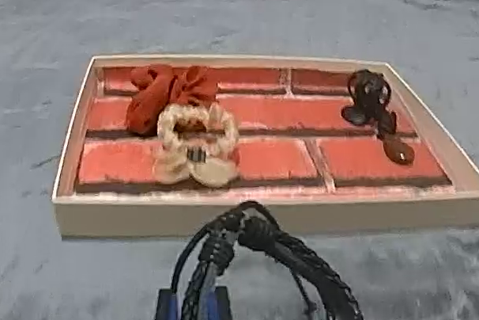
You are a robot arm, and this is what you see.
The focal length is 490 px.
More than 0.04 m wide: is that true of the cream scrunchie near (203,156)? yes
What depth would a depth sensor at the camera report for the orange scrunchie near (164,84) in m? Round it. ~0.42 m
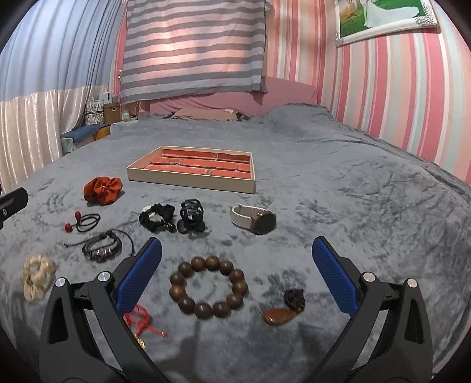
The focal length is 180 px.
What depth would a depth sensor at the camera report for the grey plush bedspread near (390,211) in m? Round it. ~0.32 m
